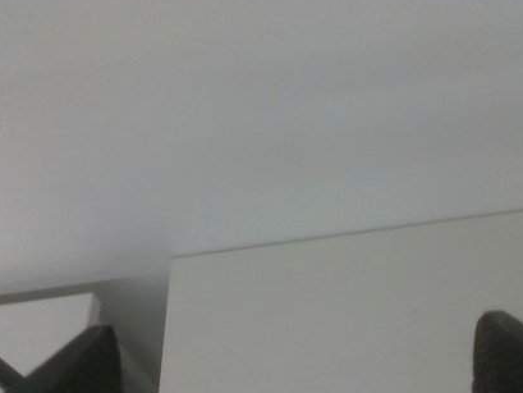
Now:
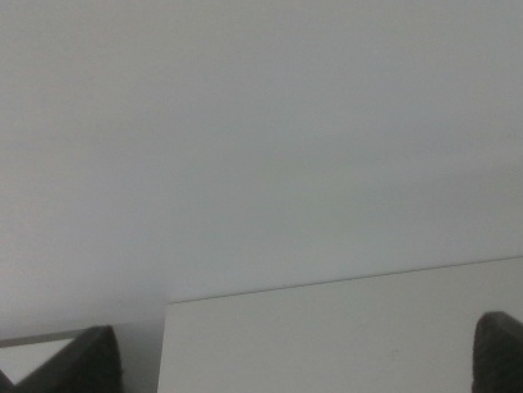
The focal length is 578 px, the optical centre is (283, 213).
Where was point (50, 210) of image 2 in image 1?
[36, 163]
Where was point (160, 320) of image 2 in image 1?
[164, 274]
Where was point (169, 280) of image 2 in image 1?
[171, 235]
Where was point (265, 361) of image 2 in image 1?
[275, 321]
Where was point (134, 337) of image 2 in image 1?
[138, 291]
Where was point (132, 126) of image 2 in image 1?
[119, 68]
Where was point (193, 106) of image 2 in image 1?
[188, 45]
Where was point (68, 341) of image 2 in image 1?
[68, 297]
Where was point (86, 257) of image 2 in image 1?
[80, 212]
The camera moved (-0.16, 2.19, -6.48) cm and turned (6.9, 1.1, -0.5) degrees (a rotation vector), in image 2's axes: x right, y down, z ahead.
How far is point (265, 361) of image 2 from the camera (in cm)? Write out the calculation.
In image 1: (275, 321)
Lens distortion: small
Without the rotation = (275, 321) rotated by (-6.9, -1.1, 0.5) degrees = (262, 395)
Shift in y = 395 - 361 = 34 px
Pixels from centre = 395 - 213 = 182 px
Depth = (focal length × move down - pixels from centre × move ahead) / shift = (578 × 2.19 - 182 × (-6.48)) / 34 = (1265.82 - (-1179.36)) / 34 = 2445.18 / 34 = 71.9 cm
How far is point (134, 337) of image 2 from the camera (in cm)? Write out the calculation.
In image 1: (138, 291)
Lens distortion: small
Without the rotation = (138, 291) rotated by (-6.9, -1.1, 0.5) degrees = (121, 363)
Shift in y = 363 - 337 = 26 px
Pixels from centre = 363 - 213 = 150 px
Depth = (focal length × move down - pixels from centre × move ahead) / shift = (578 × 2.19 - 150 × (-6.48)) / 26 = (1265.82 - (-972)) / 26 = 2237.82 / 26 = 86.1 cm
